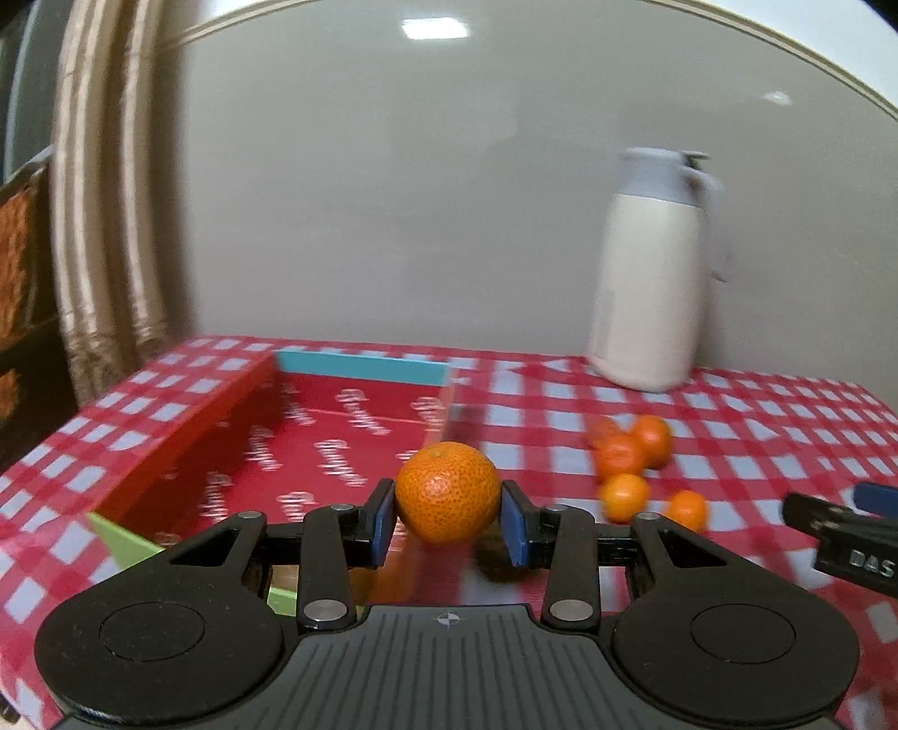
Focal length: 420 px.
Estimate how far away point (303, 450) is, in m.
0.314
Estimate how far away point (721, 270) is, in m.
0.320
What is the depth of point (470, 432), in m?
0.351
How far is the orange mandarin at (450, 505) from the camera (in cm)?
14.0
